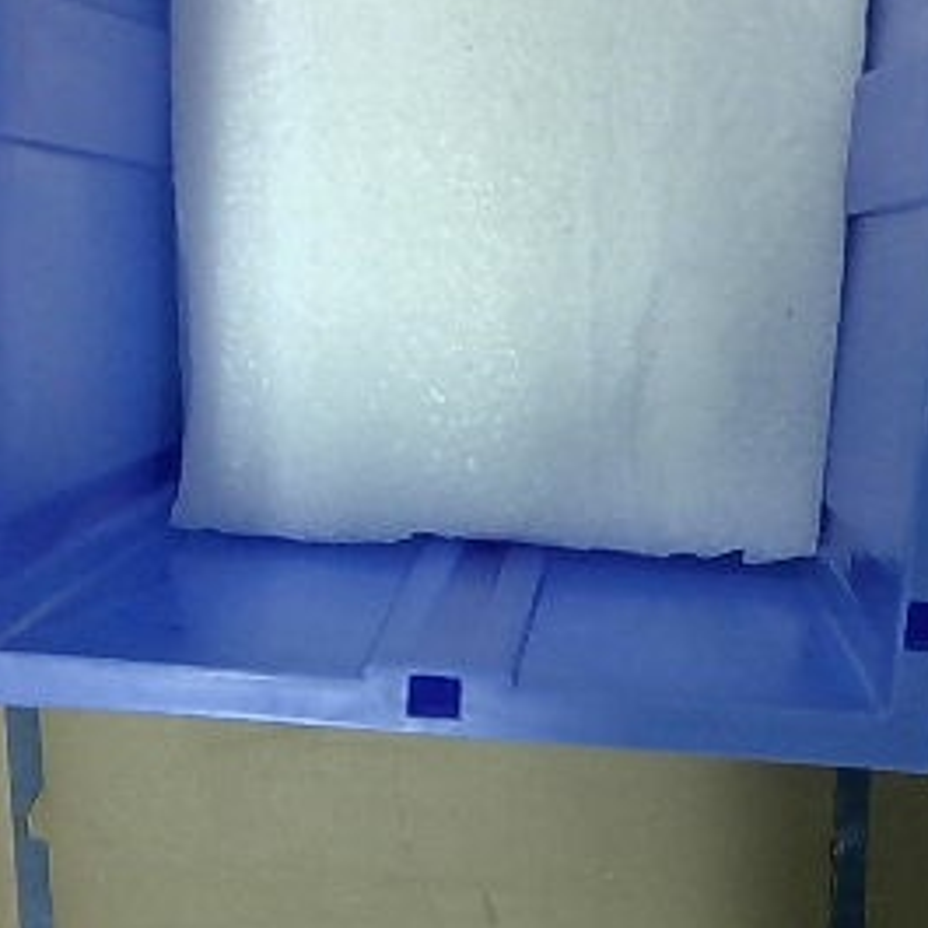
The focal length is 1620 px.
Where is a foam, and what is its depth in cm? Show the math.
Location: (523, 15)
Opposite edges: (176, 161), (842, 161)
Size in the image = 842 - 176 = 666 px
Actual size ≈ 16.0 cm
Distance = focal length × actual size / size in the image = 1620 × 16.0 / 666 = 38.9 cm
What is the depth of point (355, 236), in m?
0.39
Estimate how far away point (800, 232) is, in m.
0.39
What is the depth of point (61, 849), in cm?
47.4
